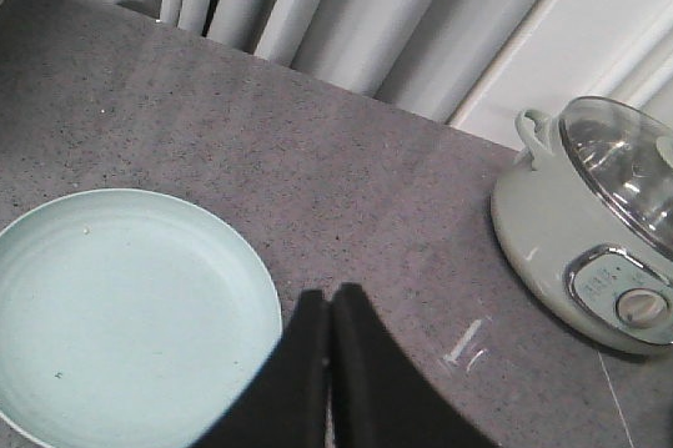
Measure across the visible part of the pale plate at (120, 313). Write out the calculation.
Real span: about 19.1 cm
Edge pixels: (21, 433), (203, 209)
Span in the image = sqrt((203 - 21)^2 + (433 - 209)^2) = 289 px
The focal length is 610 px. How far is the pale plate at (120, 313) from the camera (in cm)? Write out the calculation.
Depth = focal length * real span / span in the image = 610 * 19.1 / 289 = 40.3 cm
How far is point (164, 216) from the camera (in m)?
0.469
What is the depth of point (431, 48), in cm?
73.3
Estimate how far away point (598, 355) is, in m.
0.599
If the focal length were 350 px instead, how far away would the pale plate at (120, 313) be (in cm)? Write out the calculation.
Depth = focal length * real span / span in the image = 350 * 19.1 / 289 = 23.1 cm
